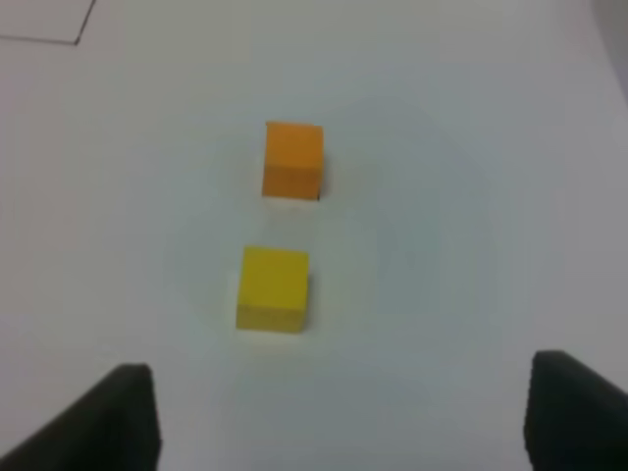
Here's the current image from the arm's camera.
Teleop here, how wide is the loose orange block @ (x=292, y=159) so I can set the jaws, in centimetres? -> 4.0 cm
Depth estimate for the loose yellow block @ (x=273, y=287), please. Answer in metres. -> 0.359 m
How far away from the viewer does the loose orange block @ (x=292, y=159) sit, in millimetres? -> 411 mm
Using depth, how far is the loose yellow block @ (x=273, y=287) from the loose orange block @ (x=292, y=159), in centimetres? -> 10.0 cm
